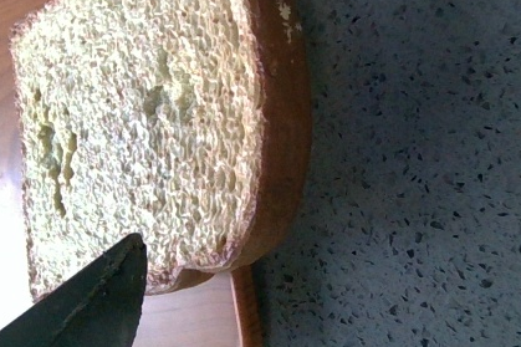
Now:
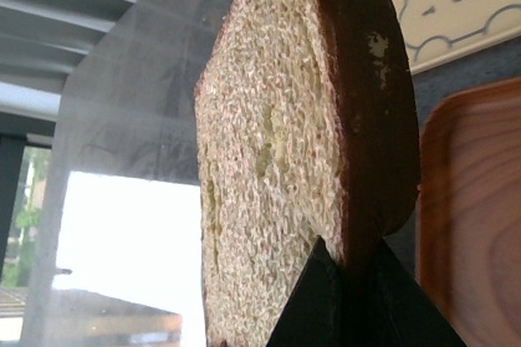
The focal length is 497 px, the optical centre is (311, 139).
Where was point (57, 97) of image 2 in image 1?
out of view
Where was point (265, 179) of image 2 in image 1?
moved
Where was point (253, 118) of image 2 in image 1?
moved
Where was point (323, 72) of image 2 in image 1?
moved
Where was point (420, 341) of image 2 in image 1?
on the gripper
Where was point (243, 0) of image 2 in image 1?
moved
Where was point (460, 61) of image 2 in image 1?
out of view
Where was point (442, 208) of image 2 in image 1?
out of view
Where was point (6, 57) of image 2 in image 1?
out of view
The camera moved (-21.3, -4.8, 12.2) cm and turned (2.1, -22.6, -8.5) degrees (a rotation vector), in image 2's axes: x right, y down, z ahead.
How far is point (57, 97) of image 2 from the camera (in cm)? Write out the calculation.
Match in image 1: out of view, so can't triangulate
Estimated depth ~ 132.6 cm
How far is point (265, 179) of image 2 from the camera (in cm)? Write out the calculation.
Match in image 1: it moved, so can't triangulate
Estimated depth ~ 13.3 cm
